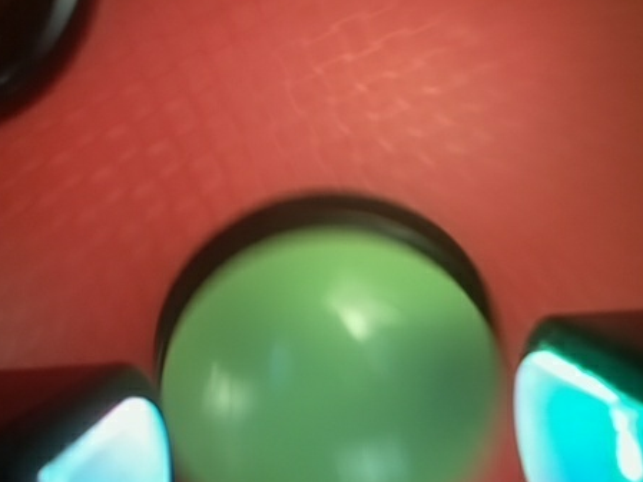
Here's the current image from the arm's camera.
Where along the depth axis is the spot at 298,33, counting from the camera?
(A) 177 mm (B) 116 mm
B
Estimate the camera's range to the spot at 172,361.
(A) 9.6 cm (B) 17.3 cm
A
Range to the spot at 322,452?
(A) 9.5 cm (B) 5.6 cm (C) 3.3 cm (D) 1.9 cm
A
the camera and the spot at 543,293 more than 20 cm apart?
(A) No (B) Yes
A
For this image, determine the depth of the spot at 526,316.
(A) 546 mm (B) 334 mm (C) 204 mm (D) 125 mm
D
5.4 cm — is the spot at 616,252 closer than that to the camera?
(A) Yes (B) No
B
